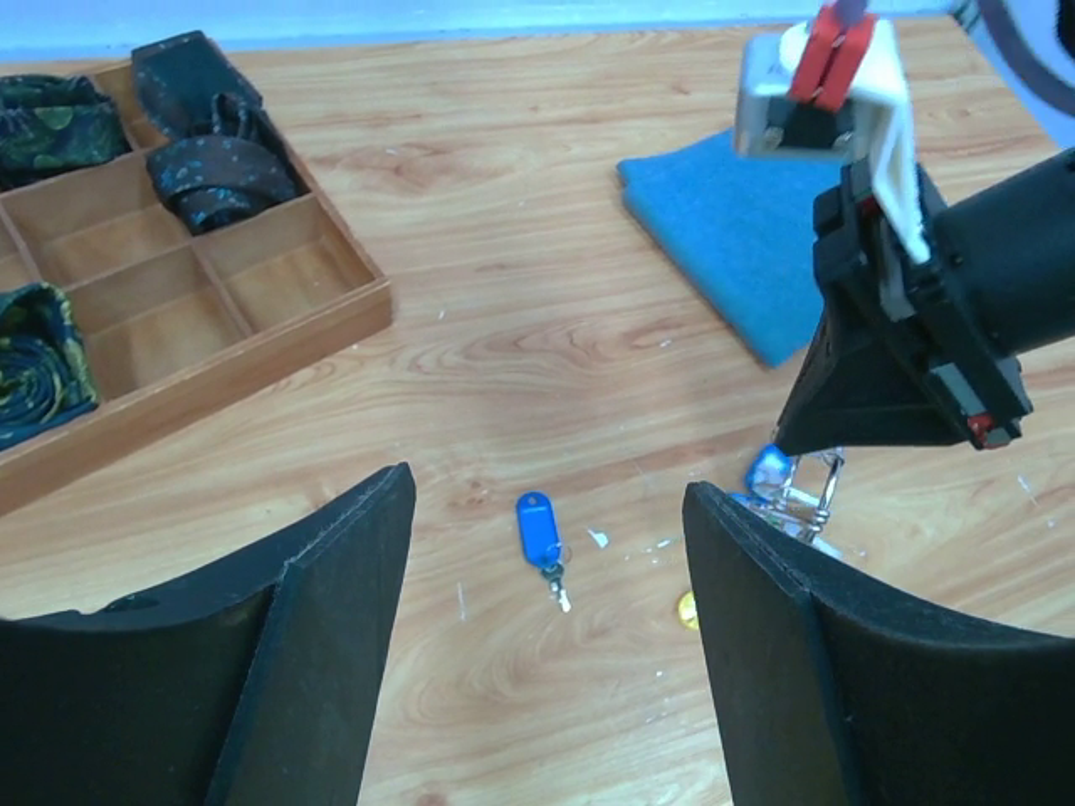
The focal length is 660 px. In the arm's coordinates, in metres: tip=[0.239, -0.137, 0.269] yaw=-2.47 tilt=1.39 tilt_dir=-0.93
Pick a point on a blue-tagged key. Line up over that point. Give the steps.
Blue-tagged key: at (543, 549)
Going straight down, the gripper lands at: (475, 659)
Error right in the picture ≈ 0.035 m
Error up in the picture ≈ 0.064 m
Picture right, in the arm's axes = (cos(yaw), sin(yaw)) = (cos(-2.47), sin(-2.47)) = (-0.783, -0.622)
Picture up, in the arm's axes = (-sin(yaw), cos(yaw)) = (0.622, -0.783)
Move = error right × picture right + error up × picture up = 0.035 × (-0.783, -0.622) + 0.064 × (0.622, -0.783) = (0.012, -0.072) m
Target = tip + move = (0.239, -0.137) + (0.012, -0.072) = (0.251, -0.209) m
Length of the move = √(0.012² + (-0.072)²) = 0.073 m
Lined up before the move (within 0.02 m)? 0.073 ≥ 0.02, so no
